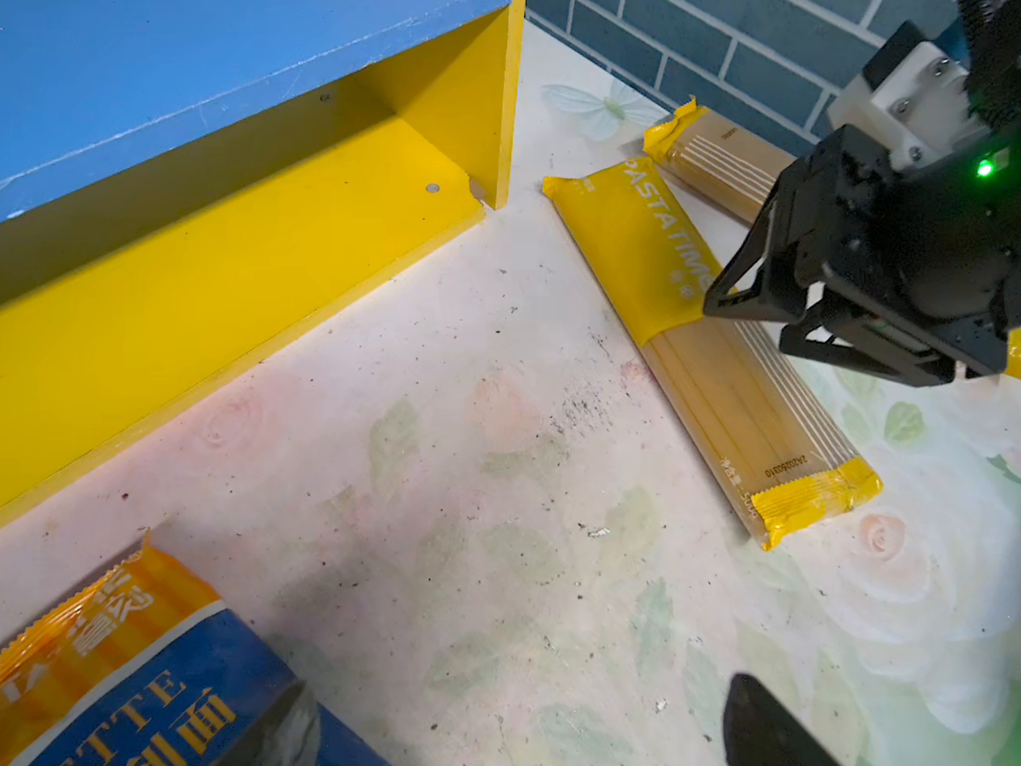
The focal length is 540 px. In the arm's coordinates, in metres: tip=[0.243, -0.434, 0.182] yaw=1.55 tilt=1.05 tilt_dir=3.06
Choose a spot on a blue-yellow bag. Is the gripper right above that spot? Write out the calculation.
Blue-yellow bag: pixel (114, 730)
Spot straight below the gripper: (466, 745)
Error right in the picture ≈ -0.120 m
Error up in the picture ≈ 0.003 m
Picture right, in the arm's axes = (cos(yaw), sin(yaw)) = (cos(1.55), sin(1.55)) = (0.021, 1.000)
Picture up, in the arm's axes = (-sin(yaw), cos(yaw)) = (-1.000, 0.021)
Move = error right × picture right + error up × picture up = -0.120 × (0.021, 1.000) + 0.003 × (-1.000, 0.021) = (-0.006, -0.120) m
Goal = tip + move = (0.243, -0.434) + (-0.006, -0.120) = (0.237, -0.554) m
Distance to move = √((-0.006)² + (-0.120)²) = 0.120 m
Lined up (within 0.02 m)? 0.120 ≥ 0.02, so no
